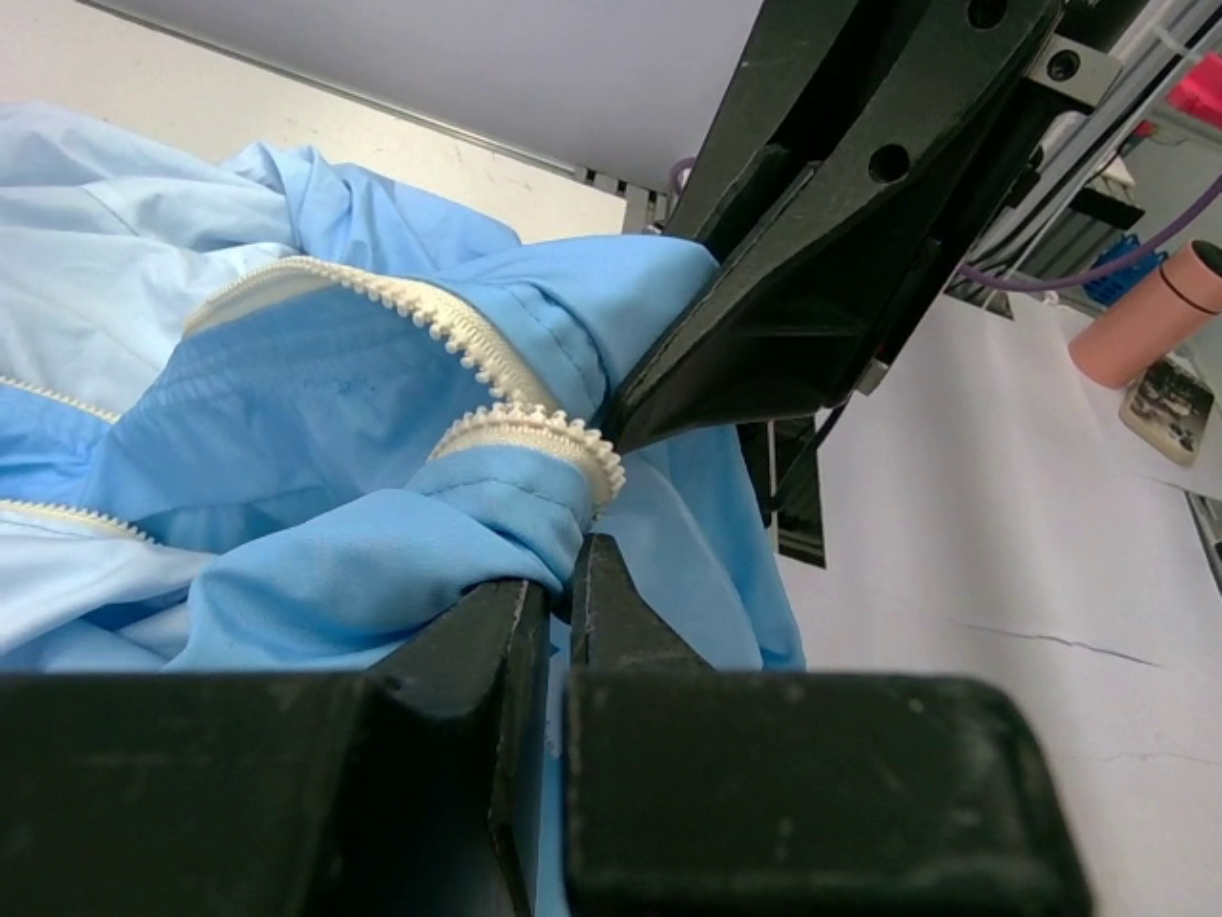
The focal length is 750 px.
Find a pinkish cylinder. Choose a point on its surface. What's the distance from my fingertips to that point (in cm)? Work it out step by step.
Where the fingertips would meet: at (569, 550), depth ≈ 14.9 cm
Pinkish cylinder: at (1177, 297), depth ≈ 64.3 cm
Forward = object depth - fingertip depth = 64.3 - 14.9 = 49.4 cm
Right of the fingertips ≈ 50.9 cm
Down from the fingertips ≈ -16.3 cm
Straight-line distance = √(forward² + right² + down²) = √(49.4² + 50.9² + (-16.3)²) = 72.8 cm
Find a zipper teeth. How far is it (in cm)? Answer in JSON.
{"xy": [83, 405], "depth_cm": 31.3}
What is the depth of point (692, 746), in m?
0.032
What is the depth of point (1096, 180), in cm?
91.2
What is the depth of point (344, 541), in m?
0.114
